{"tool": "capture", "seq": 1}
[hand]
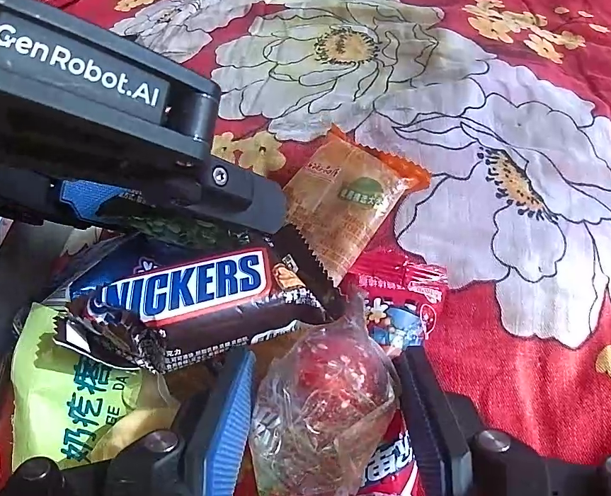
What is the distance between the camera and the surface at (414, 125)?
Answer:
Approximately 7in.
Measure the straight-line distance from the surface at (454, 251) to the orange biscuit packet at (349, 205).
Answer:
About 2in apart.
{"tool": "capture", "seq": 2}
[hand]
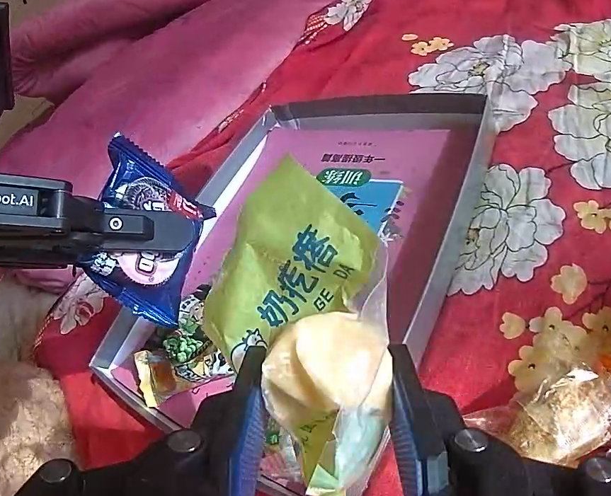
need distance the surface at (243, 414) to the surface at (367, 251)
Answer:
About 2in, straight-line.
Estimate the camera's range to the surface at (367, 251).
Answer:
4in.
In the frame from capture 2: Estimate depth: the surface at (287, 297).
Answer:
5in.
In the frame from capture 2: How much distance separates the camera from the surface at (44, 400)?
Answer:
13in or so.
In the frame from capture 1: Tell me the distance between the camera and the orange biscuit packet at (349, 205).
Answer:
Its depth is about 6in.
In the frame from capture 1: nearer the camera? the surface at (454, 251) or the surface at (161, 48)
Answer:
The surface at (454, 251), I think.
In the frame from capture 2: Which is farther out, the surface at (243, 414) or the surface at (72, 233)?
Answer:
The surface at (72, 233).
